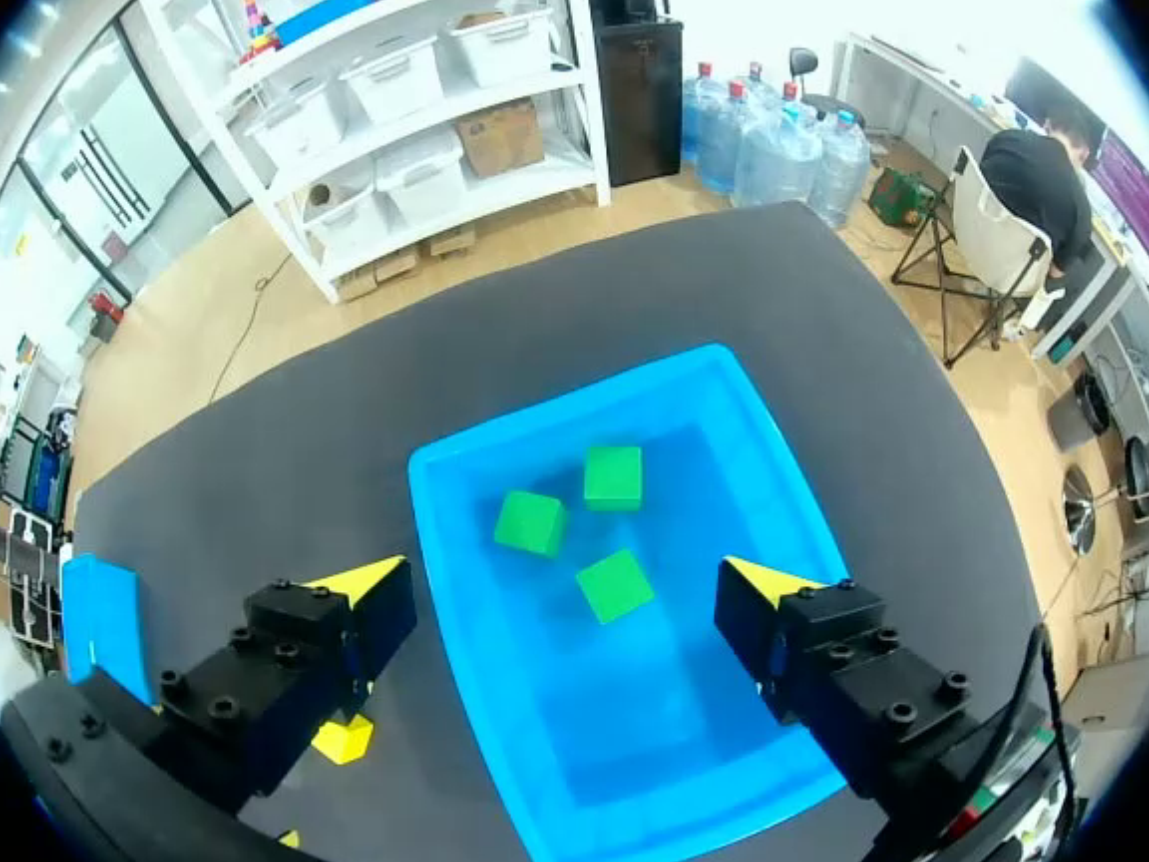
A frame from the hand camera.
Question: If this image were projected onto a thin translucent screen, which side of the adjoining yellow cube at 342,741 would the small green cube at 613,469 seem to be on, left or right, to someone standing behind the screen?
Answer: left

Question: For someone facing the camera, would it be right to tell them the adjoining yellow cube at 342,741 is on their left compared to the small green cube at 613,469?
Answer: no

